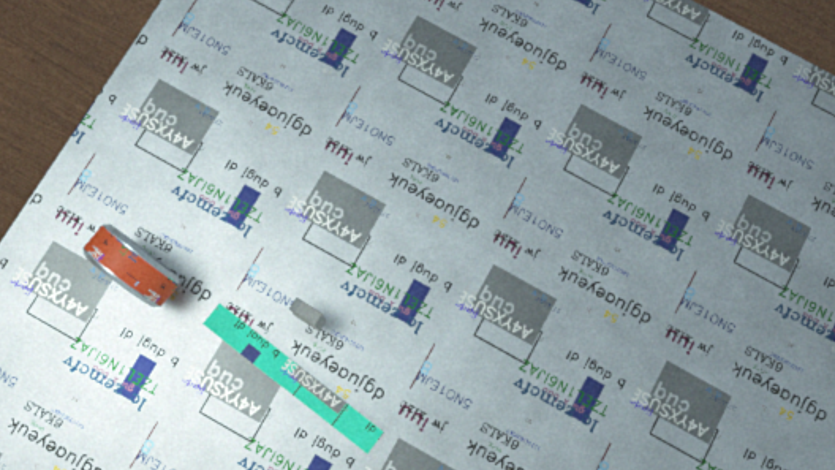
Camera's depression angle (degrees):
76 deg
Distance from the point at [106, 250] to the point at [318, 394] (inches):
9.0 inches
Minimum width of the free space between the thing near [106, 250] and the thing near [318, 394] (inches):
1.6 inches
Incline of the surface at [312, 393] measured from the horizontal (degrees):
0 deg
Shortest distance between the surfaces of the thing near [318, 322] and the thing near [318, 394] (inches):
1.4 inches
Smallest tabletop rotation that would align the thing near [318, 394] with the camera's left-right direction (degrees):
37 deg
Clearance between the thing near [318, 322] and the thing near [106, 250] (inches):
4.2 inches
